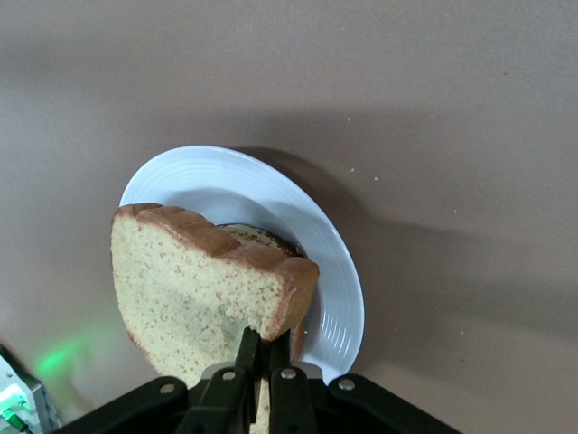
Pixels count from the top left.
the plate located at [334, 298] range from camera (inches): 9.0
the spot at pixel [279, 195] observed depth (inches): 8.5
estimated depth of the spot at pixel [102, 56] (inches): 11.0
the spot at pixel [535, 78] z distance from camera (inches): 6.7
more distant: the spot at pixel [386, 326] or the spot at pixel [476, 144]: spot at pixel [386, 326]
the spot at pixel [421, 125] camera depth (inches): 7.8
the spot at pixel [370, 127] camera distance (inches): 8.3
